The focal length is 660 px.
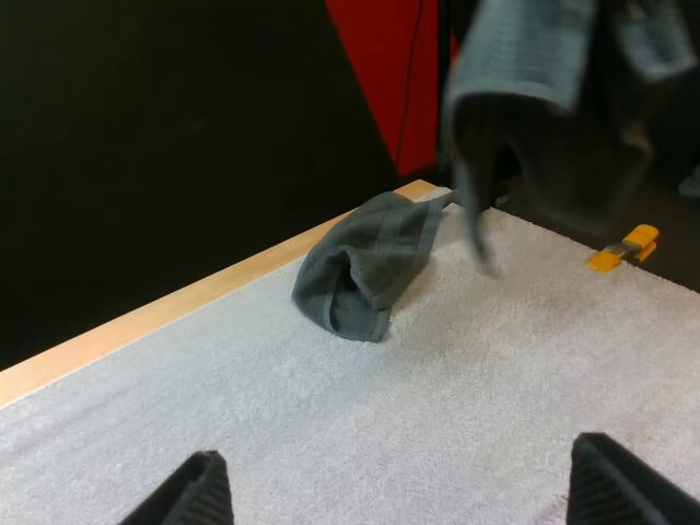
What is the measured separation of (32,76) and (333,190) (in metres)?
0.60

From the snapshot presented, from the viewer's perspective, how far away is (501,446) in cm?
51.1

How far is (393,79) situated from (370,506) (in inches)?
42.13

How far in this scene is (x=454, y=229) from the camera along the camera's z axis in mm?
829

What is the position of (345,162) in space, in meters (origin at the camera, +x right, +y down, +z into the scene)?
(-0.040, -0.228, 1.359)

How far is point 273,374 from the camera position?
0.55 metres

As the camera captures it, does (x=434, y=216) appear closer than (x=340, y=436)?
No

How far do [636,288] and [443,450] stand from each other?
1.101 feet

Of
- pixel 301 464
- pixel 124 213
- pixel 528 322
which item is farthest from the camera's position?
pixel 124 213

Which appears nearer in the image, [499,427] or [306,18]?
[499,427]

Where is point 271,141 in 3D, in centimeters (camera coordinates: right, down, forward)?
(-17.0, -24.3, 122.0)

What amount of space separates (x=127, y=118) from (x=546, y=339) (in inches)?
28.50

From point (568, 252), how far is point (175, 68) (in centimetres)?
66.3

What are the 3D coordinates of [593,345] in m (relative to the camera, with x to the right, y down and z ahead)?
(0.216, 0.067, 0.633)

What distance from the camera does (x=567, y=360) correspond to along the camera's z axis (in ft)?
2.01

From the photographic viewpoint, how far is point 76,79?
95.1 cm

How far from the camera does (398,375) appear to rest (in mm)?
579

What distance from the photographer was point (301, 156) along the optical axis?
1276mm

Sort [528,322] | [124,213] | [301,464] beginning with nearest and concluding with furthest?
[301,464]
[528,322]
[124,213]

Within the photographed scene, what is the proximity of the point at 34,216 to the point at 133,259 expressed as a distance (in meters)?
0.17

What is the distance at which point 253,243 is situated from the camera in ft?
4.15

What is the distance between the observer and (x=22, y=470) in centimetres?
46.6

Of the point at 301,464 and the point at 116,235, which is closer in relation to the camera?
the point at 301,464
